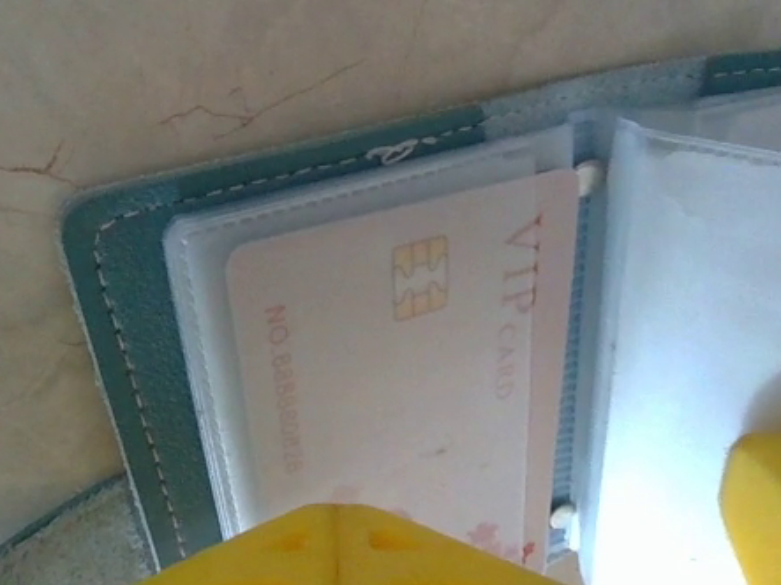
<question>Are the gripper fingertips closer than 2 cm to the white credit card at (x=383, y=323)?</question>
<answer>No</answer>
